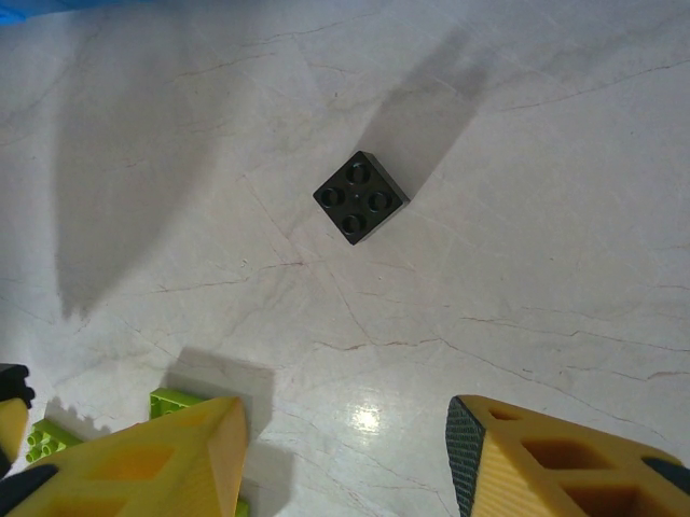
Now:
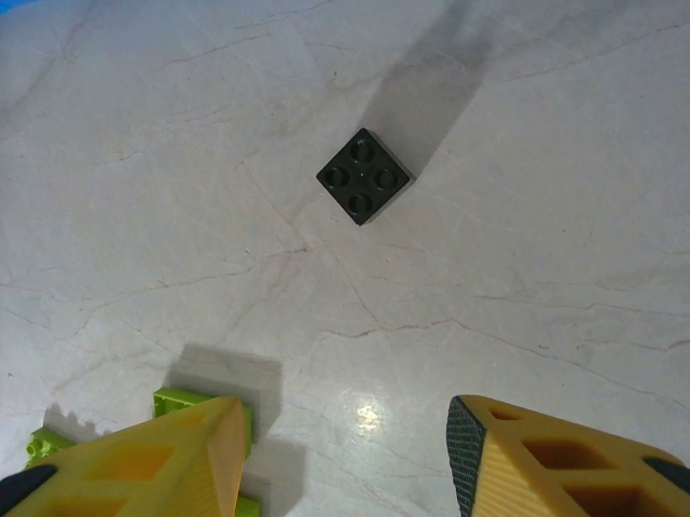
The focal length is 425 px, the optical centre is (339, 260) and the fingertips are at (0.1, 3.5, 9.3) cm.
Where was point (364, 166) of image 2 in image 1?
[360, 187]
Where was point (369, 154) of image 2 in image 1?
[364, 176]
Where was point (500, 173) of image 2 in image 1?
[492, 200]
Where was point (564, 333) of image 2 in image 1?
[547, 358]
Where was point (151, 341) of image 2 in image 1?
[150, 343]
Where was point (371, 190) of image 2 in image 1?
[365, 211]
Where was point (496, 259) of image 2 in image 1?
[484, 282]
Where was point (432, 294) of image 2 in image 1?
[422, 313]
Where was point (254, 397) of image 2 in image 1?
[247, 402]
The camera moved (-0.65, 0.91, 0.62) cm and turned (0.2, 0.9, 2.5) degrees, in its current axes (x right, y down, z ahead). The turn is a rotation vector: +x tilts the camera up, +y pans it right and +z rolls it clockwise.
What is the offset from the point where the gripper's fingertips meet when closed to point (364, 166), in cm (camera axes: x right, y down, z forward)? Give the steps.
Match in image 1: (360, 187)
Lens distortion: small
With the camera's turn undone = (360, 187) rotated by (-0.2, -0.9, -2.5) degrees = (350, 188)
Disparity in y = 188 - 166 = 22 px
Pixels from centre = 188 - 260 = -72 px
Depth = (focal length * move down - pixels from centre * move ahead) / disparity = (425 * 0.91 - (-72) * 0.62) / 22 = (386.75 - (-44.64)) / 22 = 431.39 / 22 = 19.6 cm
Right of the camera = (x - centre x) * depth / focal length = (364 - 339) * 19.6 / 425 = 1.2 cm
Down from the camera = (y - centre y) * depth / focal length = (166 - 260) * 19.6 / 425 = -4.3 cm
Offset = (right, down, depth) - fingertips = (1.2, -4.3, 19.6) - (0.1, 3.5, 9.3) = (1.1, -7.8, 10.3) cm
Between the fingers? no
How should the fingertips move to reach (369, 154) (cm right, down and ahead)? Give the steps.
Match in image 1: (364, 176)
Lens distortion: small
With the camera's turn undone = (364, 176) rotated by (-0.2, -0.9, -2.5) degrees = (354, 177)
Disparity in y = 177 - 154 = 23 px
Pixels from centre = 177 - 260 = -83 px
Depth = (focal length * move down - pixels from centre * move ahead) / disparity = (425 * 0.91 - (-83) * 0.62) / 23 = (386.75 - (-51.46)) / 23 = 438.21 / 23 = 19.1 cm
Right of the camera = (x - centre x) * depth / focal length = (369 - 339) * 19.1 / 425 = 1.3 cm
Down from the camera = (y - centre y) * depth / focal length = (154 - 260) * 19.1 / 425 = -4.8 cm
Offset = (right, down, depth) - fingertips = (1.3, -4.8, 19.1) - (0.1, 3.5, 9.3) = (1.2, -8.3, 9.8) cm
Between the fingers? no
